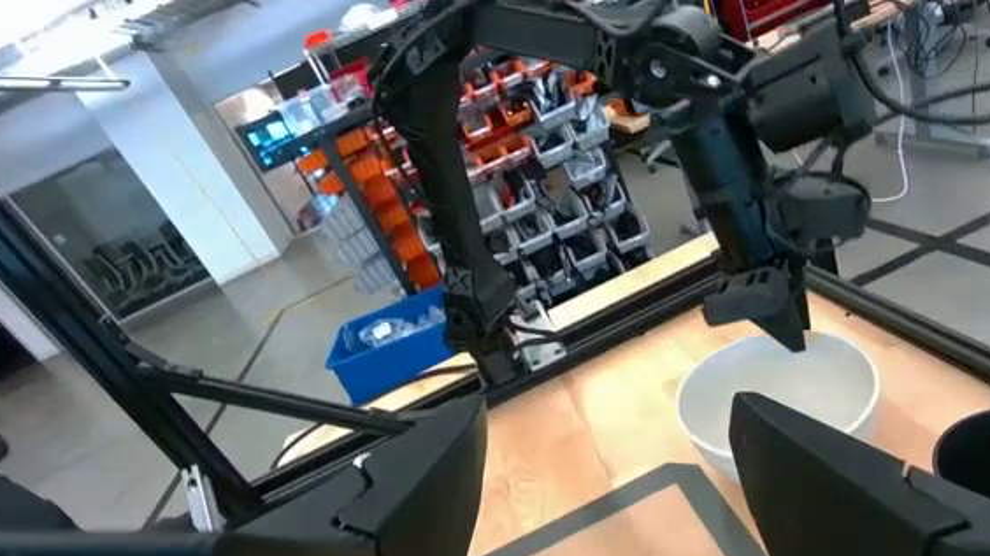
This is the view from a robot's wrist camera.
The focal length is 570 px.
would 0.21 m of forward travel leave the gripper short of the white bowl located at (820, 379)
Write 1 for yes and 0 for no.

1

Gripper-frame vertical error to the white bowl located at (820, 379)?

down: 0.155 m

